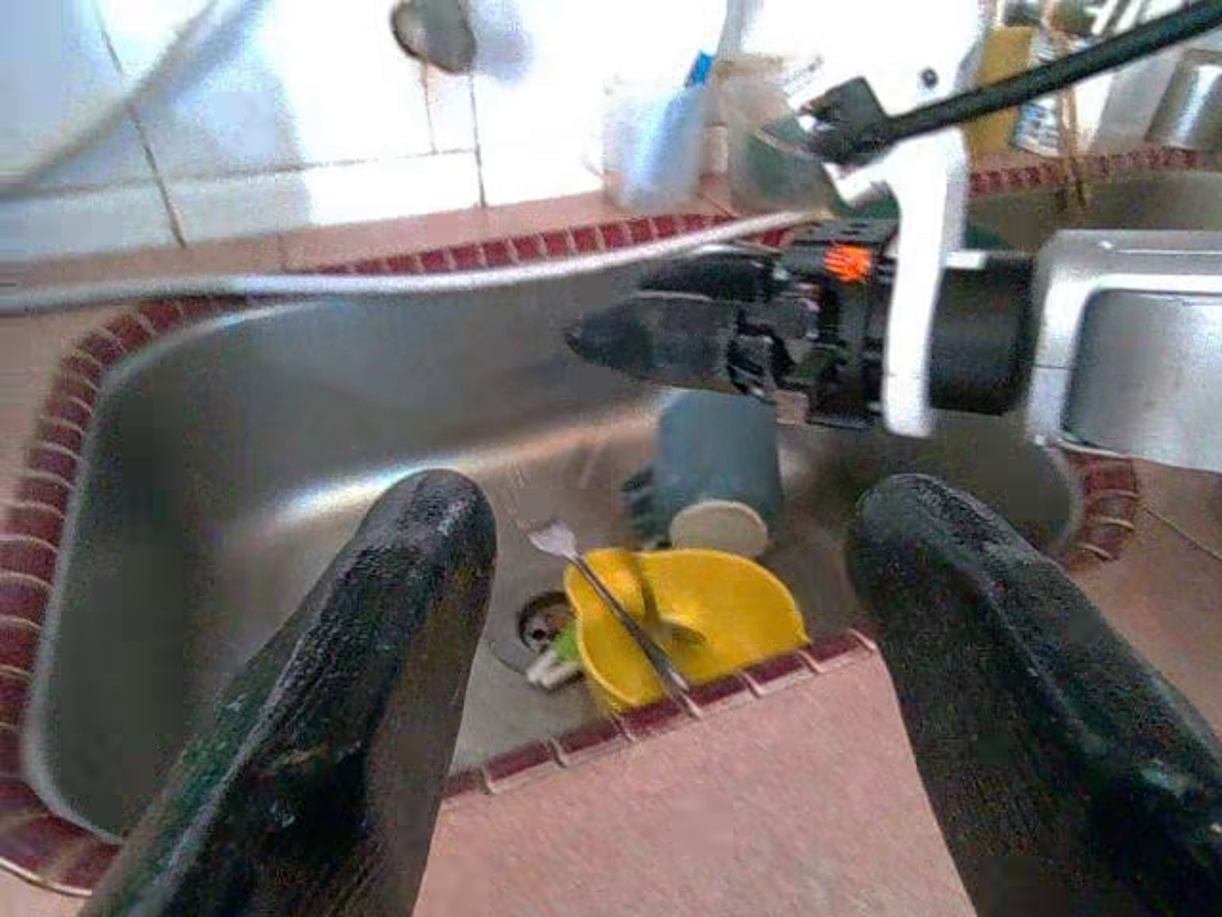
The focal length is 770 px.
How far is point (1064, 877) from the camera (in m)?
0.062
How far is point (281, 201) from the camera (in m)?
0.472
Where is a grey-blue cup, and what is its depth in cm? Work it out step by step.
Position in the image: (711, 486)
Opposite edges: (652, 465), (779, 479)
Apparent size = sqrt((779 - 652)**2 + (479 - 465)**2) = 128 px
Actual size ~ 7.6 cm
Distance = focal length * actual size / apparent size = 770 * 7.6 / 128 = 45.7 cm
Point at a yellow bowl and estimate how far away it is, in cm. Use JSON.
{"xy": [718, 593], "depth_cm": 39.8}
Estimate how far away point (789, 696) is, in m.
0.214
